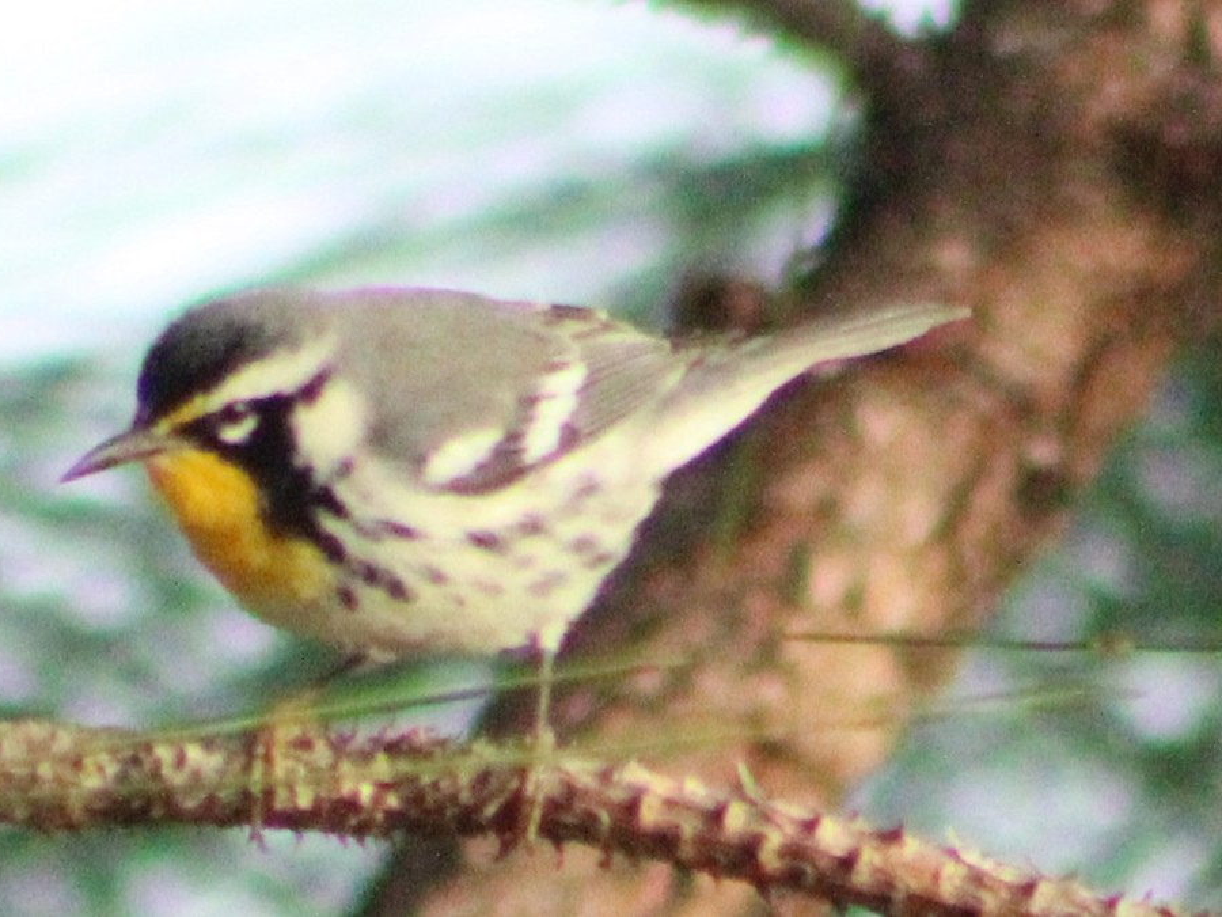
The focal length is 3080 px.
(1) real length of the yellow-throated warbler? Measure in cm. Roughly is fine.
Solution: 13 cm
